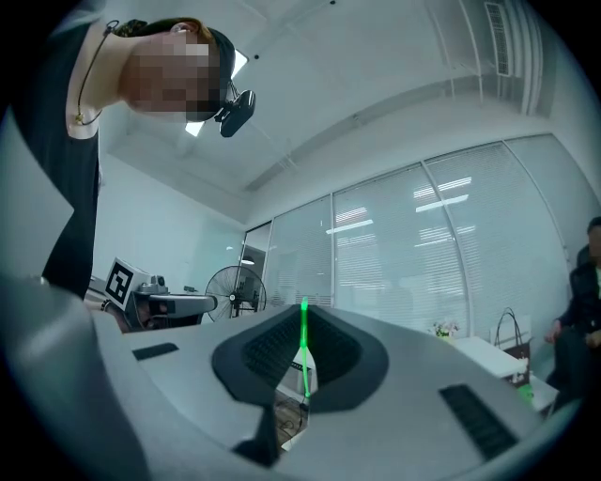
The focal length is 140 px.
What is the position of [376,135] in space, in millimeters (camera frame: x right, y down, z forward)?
(969, -1368, 1527)

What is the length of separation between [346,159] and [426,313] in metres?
1.876

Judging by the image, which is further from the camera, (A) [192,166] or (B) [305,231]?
(A) [192,166]

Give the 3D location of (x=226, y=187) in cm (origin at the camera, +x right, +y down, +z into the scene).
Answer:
(-151.8, -101.8, 254.5)

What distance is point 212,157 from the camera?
2133 mm

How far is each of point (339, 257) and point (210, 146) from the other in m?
2.687

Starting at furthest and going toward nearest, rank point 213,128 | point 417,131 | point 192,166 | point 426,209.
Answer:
point 192,166 > point 213,128 > point 417,131 > point 426,209

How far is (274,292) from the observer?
1.681 metres

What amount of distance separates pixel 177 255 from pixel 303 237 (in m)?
1.902

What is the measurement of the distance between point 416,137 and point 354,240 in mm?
1429

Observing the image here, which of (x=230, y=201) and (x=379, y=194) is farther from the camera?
(x=230, y=201)

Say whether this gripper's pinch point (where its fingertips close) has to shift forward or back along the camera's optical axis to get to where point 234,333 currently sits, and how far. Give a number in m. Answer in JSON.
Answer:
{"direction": "back", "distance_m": 0.038}

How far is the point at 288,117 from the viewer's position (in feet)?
5.344

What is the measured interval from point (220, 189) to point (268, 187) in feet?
3.099

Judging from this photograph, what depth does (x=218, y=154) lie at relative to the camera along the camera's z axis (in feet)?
6.897

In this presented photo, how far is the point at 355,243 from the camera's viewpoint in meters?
1.301

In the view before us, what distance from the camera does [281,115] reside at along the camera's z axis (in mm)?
1586

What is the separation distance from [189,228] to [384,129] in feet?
10.577

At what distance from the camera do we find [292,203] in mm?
2048

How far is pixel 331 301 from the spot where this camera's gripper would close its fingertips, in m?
1.262

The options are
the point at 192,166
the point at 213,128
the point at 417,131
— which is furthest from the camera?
the point at 192,166

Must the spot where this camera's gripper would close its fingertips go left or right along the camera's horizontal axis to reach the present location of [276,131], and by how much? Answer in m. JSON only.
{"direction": "left", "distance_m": 0.387}

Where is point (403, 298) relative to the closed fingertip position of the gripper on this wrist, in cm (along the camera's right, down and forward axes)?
(76.7, 40.0, 79.6)

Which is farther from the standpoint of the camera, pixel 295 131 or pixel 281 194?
pixel 281 194

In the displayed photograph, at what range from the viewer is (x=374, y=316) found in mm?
982

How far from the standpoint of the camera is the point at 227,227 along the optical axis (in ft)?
7.959

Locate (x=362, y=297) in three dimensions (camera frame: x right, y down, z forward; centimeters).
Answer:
(49.5, 49.4, 109.7)
